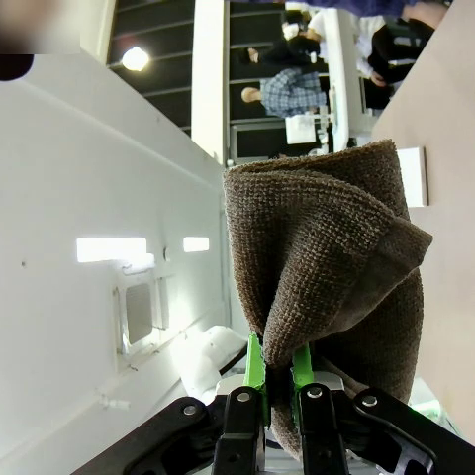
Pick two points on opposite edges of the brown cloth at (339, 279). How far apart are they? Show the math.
Actual size ≈ 6.6 cm
Endpoints: (240, 297), (416, 266)
Size in pixels = √((416 − 240)² + (297 − 266)²) = 179 px
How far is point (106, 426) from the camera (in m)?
2.329
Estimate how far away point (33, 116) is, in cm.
178.3
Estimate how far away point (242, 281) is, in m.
0.133
